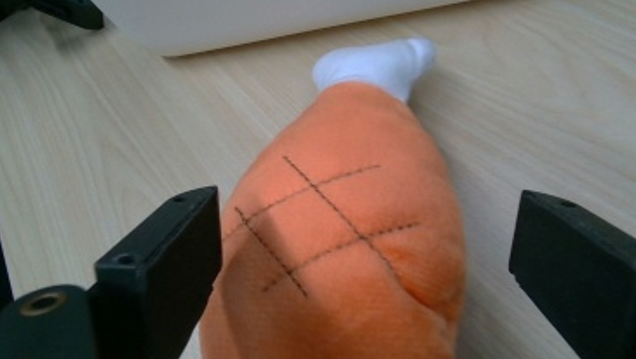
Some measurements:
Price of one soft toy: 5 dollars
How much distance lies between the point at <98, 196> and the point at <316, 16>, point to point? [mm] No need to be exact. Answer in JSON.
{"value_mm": 143}
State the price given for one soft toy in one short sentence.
The price of one soft toy is 5 dollars.
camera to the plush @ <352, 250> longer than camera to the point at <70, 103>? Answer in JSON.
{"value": false}
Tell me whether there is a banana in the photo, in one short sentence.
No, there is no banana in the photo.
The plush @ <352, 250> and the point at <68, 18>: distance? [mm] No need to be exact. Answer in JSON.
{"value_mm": 280}
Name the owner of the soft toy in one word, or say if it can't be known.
Unknown
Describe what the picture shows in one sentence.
An orange plush toy shaped like a drumstick, with a white end and dark crisscross stitching, lies on a light wood-grain surface between two black gripper jaws.
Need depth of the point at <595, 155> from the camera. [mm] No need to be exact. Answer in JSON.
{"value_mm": 134}
